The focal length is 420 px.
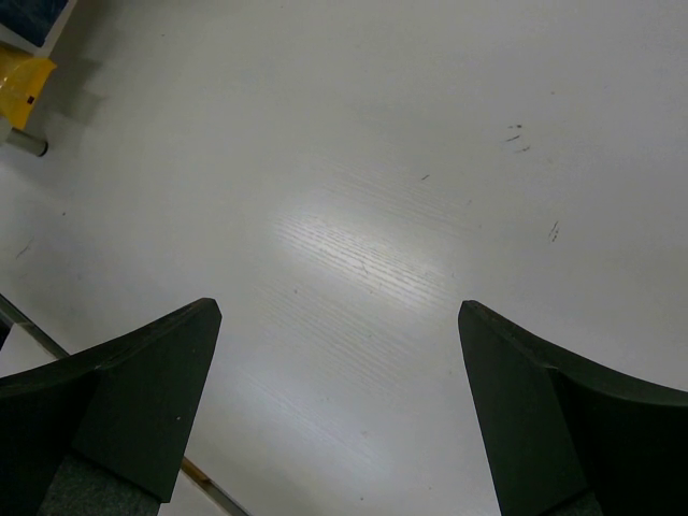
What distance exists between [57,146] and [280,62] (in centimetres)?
36.2

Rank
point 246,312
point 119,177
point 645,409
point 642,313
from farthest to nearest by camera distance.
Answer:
1. point 119,177
2. point 246,312
3. point 642,313
4. point 645,409

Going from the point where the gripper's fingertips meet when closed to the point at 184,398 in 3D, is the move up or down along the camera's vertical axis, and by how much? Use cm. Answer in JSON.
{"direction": "down", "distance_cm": 2.2}

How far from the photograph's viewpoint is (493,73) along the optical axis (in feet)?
1.243

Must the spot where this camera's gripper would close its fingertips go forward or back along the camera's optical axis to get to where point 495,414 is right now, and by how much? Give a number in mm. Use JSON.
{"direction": "back", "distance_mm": 37}

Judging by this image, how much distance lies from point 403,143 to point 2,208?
600 mm

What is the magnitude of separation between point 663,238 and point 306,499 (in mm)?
353

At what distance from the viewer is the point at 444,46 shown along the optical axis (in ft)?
1.321

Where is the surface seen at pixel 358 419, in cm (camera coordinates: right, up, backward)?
(0.4, -14.1, -35.9)

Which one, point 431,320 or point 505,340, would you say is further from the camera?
point 431,320

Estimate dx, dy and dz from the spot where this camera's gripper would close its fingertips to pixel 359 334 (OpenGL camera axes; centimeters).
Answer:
(1.1, -5.2, -22.5)

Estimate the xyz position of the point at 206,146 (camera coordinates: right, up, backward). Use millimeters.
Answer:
(-170, 125, -487)

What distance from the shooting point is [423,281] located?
14.30 inches

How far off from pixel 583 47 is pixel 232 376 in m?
0.435

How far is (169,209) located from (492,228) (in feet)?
1.178

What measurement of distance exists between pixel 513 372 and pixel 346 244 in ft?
0.996

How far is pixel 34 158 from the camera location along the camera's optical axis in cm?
60.4

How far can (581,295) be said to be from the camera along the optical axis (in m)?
0.317

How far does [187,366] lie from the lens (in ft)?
0.404

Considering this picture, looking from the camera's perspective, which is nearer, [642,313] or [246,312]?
[642,313]

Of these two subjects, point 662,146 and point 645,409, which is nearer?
point 645,409

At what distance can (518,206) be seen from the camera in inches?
13.67

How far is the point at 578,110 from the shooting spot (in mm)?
345

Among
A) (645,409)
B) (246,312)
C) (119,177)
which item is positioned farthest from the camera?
(119,177)

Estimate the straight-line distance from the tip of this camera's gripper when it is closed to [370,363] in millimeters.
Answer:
229

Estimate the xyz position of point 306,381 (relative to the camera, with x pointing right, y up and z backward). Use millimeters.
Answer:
(-42, -115, -383)

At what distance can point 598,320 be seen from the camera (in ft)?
1.016
